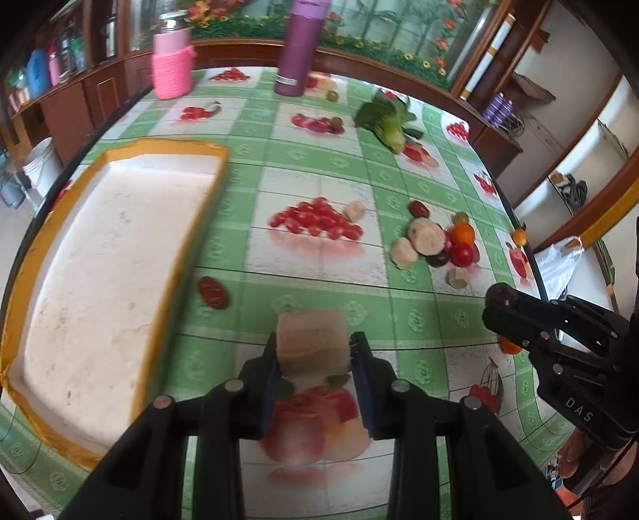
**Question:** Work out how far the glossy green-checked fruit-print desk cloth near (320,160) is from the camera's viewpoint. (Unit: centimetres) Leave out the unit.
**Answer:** 29.1

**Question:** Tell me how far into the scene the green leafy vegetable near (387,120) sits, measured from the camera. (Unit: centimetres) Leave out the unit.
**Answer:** 32.9

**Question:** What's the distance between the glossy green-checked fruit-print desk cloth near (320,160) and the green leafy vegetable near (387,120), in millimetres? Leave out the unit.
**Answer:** 157

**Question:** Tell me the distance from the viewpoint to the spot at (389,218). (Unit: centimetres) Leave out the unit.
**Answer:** 27.2

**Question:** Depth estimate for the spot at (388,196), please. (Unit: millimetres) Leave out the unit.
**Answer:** 292

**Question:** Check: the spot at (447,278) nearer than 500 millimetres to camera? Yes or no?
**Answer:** Yes

